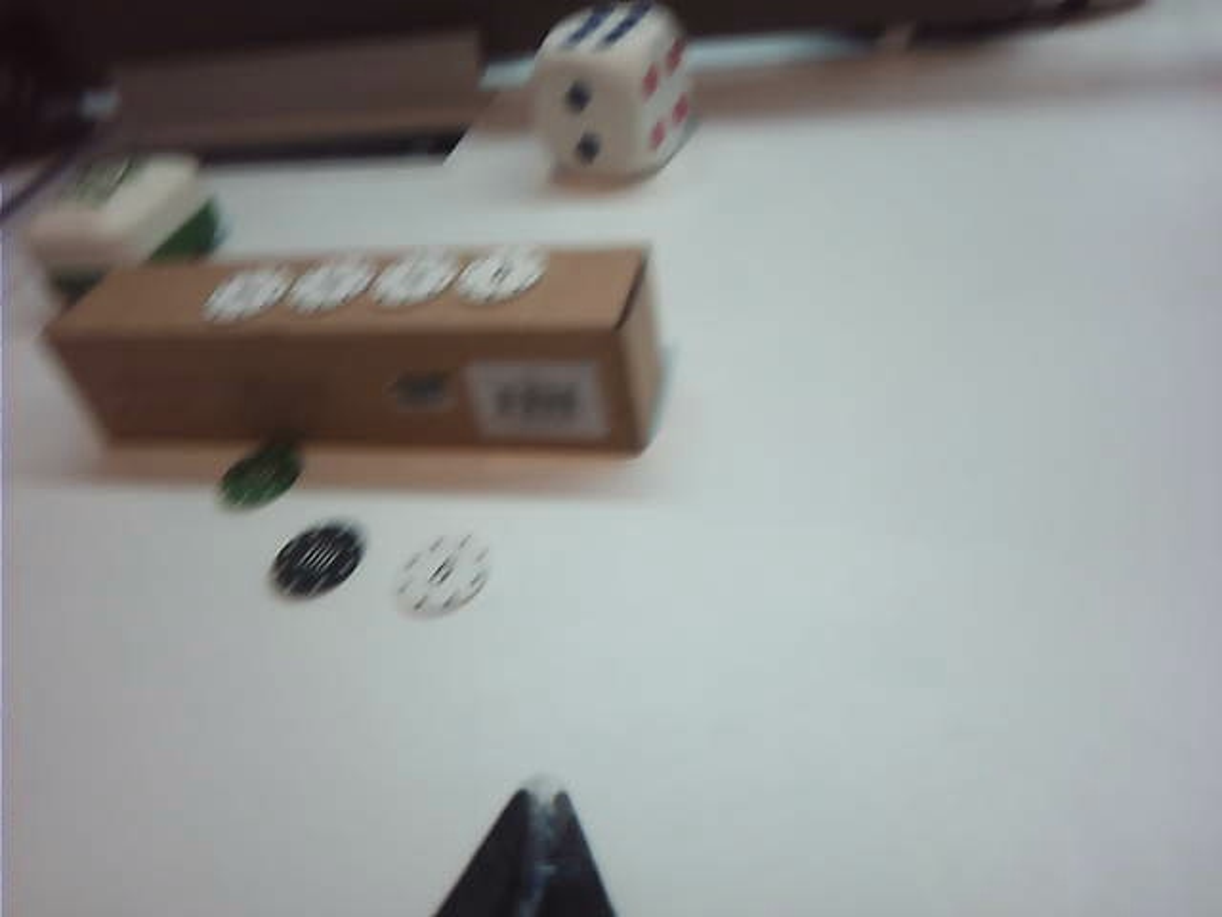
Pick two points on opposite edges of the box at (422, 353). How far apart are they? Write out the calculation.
Actual span ≈ 28.9 cm
Opposite edges: (64, 362), (658, 348)
Span in pixels = √((658 − 64)² + (362 − 348)²) = 594 px
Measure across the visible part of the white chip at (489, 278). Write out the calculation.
Actual span ≈ 4.1 cm
Opposite edges: (458, 289), (545, 260)
Span in pixels = √((545 − 458)² + (289 − 260)²) = 92 px
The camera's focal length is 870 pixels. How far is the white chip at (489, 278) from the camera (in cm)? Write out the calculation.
Depth = focal length × actual span ÷ span in pixels = 870 × 4.1 ÷ 92 = 38.8 cm
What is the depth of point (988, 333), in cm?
41.1
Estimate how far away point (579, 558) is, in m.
0.348
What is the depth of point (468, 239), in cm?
56.1
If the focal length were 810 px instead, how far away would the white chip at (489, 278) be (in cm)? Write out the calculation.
Depth = focal length × actual span ÷ span in pixels = 810 × 4.1 ÷ 92 = 36.1 cm
